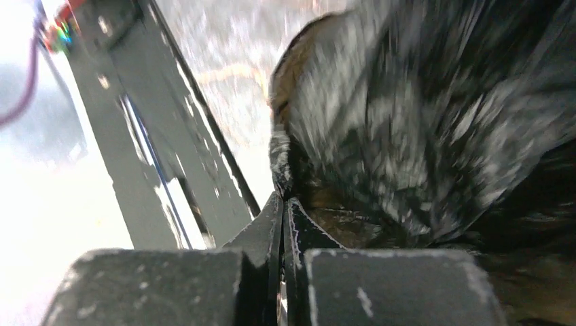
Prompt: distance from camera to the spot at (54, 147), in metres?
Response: 0.305

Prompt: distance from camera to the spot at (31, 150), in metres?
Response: 0.321

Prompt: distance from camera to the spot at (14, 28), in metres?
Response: 0.360

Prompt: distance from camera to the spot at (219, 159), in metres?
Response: 0.226

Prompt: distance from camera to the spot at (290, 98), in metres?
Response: 0.153

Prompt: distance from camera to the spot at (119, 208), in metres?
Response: 0.258

